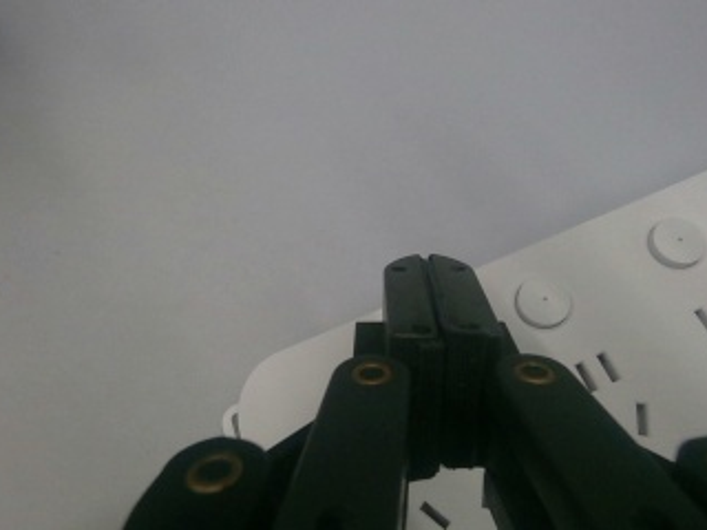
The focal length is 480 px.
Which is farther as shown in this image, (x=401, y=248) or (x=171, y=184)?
(x=171, y=184)

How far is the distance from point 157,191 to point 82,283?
46mm

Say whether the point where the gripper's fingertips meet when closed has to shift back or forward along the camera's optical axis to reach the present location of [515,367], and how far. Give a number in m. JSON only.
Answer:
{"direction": "back", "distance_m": 0.041}

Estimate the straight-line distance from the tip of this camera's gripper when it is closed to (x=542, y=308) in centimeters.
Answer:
4.2

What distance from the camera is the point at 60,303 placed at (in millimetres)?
186

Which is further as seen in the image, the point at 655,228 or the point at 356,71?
the point at 356,71

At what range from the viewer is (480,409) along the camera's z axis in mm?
75

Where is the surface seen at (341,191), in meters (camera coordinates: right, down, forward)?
(-0.005, -0.029, 0.191)

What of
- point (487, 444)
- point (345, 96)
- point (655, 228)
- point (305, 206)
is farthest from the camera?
point (345, 96)

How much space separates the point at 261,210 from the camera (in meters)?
0.192

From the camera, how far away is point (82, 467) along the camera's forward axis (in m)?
0.160

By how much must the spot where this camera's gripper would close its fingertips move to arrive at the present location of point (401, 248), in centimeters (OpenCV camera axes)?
(0.4, -1.3, 6.6)

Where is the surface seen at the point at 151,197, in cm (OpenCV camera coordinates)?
(-8.3, -2.8, 20.1)

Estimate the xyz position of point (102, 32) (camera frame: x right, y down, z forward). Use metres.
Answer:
(-0.126, -0.118, 0.245)

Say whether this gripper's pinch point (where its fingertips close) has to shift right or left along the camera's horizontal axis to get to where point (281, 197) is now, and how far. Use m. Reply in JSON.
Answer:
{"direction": "left", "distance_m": 0.042}

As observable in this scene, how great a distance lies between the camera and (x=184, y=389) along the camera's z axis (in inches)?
6.56

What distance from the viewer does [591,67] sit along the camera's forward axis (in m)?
0.201

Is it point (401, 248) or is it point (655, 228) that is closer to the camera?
point (655, 228)

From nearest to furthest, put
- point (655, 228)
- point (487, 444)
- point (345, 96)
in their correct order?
point (487, 444) → point (655, 228) → point (345, 96)

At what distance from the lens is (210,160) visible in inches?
8.07

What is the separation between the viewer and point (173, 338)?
175mm

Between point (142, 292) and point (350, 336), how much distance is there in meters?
0.093

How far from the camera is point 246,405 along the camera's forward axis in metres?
0.130

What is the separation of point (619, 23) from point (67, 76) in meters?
0.259

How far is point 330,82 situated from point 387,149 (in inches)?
1.79

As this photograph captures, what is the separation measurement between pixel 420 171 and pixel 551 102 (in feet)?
0.208

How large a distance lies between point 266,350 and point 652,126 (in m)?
0.173
